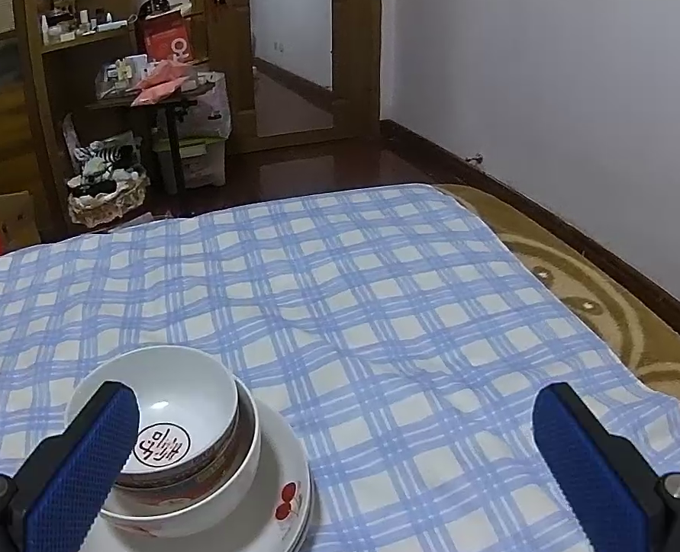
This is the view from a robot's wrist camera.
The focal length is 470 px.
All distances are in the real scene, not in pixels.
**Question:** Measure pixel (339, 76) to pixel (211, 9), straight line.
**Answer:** Approx. 71.9cm.

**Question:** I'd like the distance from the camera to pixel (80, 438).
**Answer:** Approx. 7.8cm.

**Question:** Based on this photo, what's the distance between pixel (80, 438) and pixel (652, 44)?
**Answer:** Approx. 136.7cm.

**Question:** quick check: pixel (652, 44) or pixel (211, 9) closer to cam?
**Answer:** Pixel (652, 44).

